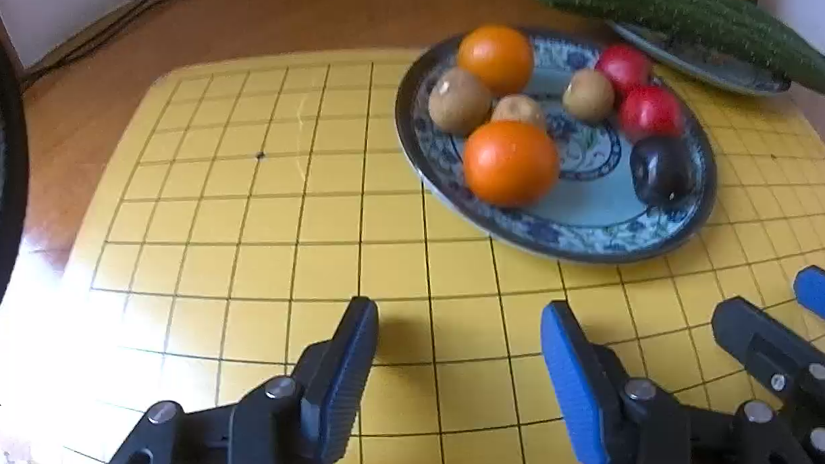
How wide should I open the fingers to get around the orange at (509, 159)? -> 33 mm
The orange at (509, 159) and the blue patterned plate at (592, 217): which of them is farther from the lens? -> the blue patterned plate
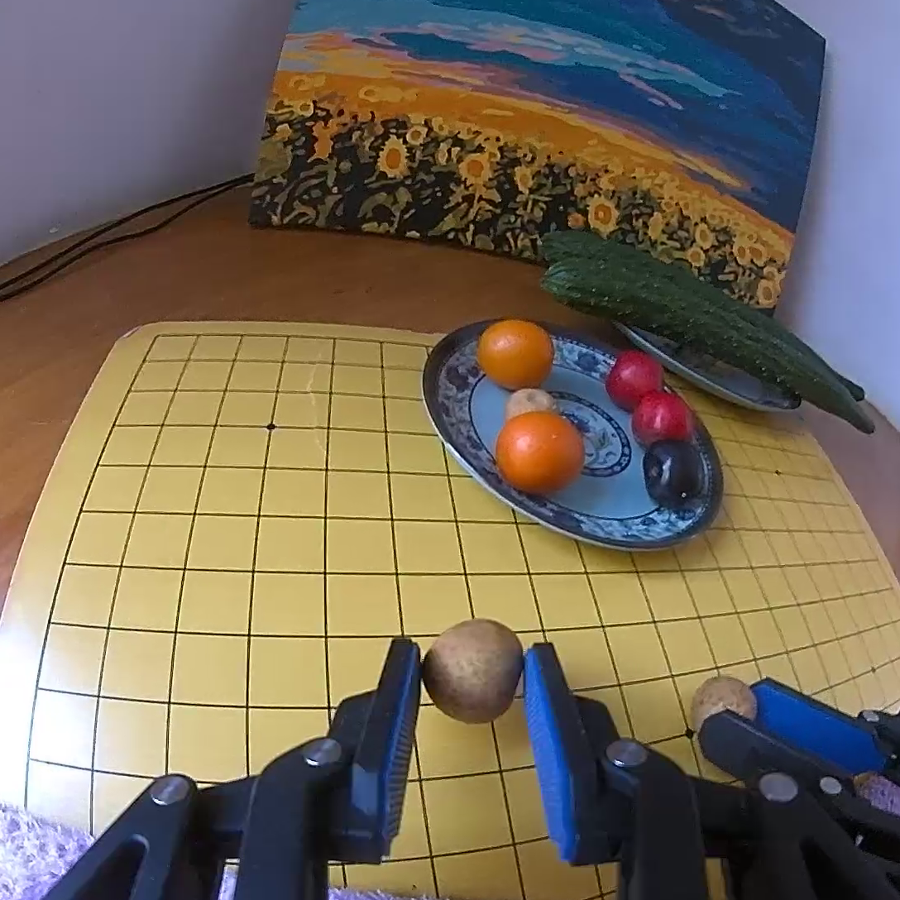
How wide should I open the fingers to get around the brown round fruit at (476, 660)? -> 23 mm
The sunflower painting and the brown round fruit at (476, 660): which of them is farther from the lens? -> the sunflower painting
